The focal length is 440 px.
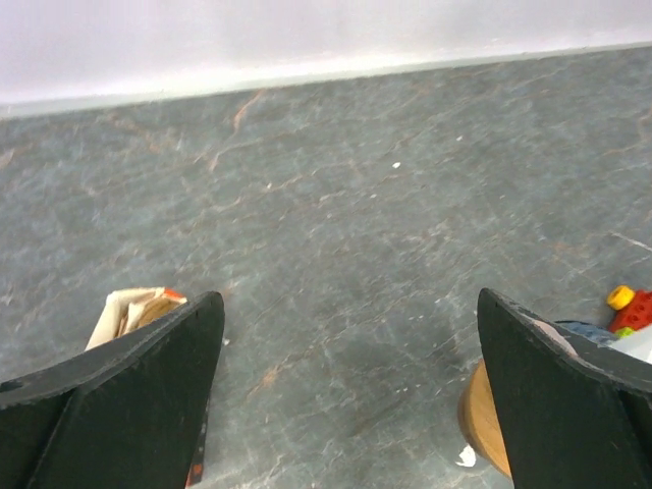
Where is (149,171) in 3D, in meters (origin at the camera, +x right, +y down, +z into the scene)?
(-0.205, -0.085, 0.526)

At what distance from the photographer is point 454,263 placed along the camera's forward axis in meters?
0.491

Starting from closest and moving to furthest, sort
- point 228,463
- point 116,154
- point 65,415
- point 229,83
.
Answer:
point 65,415
point 228,463
point 116,154
point 229,83

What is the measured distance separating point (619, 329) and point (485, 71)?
0.393 metres

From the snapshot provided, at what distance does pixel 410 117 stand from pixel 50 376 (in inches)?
21.79

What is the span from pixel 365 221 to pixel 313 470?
26.3 centimetres

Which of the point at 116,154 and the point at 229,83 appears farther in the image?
the point at 229,83

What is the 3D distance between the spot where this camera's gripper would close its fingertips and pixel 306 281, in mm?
329

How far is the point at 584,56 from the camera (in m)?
0.644

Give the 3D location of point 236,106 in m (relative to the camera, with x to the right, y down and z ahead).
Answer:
(-0.113, -0.177, 0.572)

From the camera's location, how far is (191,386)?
0.398 feet

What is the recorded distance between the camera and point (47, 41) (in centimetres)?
50.8

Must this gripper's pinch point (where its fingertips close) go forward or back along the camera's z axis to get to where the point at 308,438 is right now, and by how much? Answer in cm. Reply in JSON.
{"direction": "forward", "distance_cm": 26.2}

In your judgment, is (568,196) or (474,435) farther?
(568,196)

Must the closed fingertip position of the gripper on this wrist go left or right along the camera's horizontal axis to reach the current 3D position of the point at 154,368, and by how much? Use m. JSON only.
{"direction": "left", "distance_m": 0.046}

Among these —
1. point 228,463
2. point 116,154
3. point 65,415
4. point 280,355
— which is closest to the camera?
point 65,415

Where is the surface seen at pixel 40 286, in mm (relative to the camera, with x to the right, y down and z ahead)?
(-289, 43, 463)

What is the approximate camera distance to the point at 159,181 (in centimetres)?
52.1

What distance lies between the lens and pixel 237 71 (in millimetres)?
586

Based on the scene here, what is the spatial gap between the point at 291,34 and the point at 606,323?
0.508 meters

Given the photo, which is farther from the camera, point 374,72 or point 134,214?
point 374,72

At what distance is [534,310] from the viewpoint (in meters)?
0.472

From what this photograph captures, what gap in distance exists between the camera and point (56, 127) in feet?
1.794

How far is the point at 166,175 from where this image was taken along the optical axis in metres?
0.525

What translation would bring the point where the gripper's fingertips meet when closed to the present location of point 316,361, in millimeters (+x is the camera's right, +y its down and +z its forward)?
(-17, 97, 292)

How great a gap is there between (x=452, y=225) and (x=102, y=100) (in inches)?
18.12

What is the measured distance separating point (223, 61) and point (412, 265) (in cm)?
35.3
